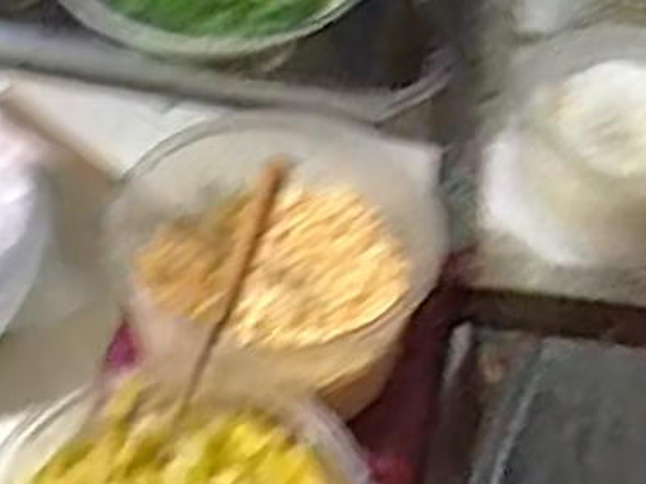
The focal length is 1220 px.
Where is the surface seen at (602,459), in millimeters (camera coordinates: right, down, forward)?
(255, 198, 1124)

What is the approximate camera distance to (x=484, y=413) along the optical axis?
1.139m

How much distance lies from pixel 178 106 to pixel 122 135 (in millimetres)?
43

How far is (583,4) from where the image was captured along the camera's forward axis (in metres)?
0.814

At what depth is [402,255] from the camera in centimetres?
61.9

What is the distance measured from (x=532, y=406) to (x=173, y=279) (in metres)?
0.594

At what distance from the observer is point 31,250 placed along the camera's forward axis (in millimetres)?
606

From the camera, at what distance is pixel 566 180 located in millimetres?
689

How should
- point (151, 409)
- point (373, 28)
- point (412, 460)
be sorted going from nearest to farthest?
1. point (151, 409)
2. point (412, 460)
3. point (373, 28)

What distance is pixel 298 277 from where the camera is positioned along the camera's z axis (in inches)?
24.53

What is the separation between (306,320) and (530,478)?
57.9 cm

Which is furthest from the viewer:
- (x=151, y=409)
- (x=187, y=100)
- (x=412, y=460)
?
(x=187, y=100)

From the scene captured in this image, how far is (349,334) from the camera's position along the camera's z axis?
583 millimetres

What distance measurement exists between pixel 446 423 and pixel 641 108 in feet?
1.529

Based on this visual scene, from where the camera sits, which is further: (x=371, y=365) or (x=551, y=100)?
(x=551, y=100)

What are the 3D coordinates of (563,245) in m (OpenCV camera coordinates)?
(0.140, 0.002, 0.716)

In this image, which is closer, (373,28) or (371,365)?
(371,365)

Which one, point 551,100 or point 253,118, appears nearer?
point 253,118

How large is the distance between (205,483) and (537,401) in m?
0.680

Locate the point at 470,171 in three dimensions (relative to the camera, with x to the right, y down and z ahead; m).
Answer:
(0.094, -0.045, 0.778)

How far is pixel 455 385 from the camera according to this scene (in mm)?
1140

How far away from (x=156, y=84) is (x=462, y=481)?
20.38 inches

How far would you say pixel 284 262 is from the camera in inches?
24.34
